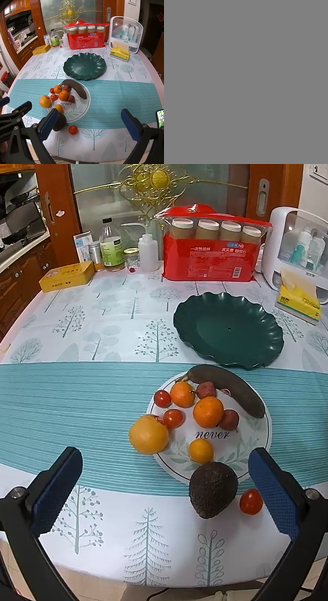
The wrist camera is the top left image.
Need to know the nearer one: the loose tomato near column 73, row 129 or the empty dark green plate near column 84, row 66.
the loose tomato
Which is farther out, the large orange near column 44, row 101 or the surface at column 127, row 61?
the surface at column 127, row 61
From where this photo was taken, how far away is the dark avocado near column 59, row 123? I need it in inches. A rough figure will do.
9 inches
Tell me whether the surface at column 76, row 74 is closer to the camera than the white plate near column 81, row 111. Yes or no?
no
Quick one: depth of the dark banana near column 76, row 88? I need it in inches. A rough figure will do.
13 inches
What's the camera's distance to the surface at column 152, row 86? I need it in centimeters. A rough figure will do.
31 centimeters
